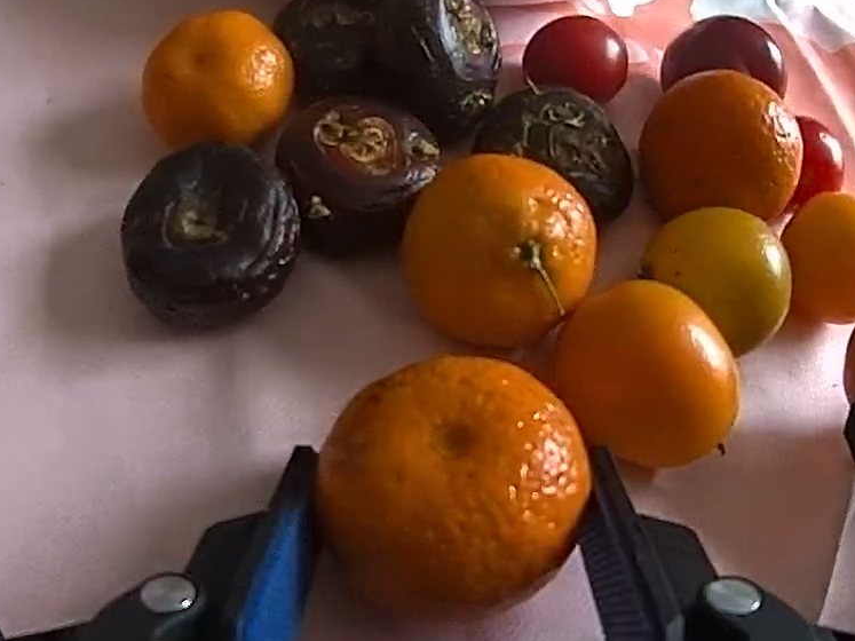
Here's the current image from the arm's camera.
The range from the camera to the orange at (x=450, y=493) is ten centimetres.
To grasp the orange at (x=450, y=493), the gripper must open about four centimetres.
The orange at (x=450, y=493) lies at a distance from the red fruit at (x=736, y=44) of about sixteen centimetres.
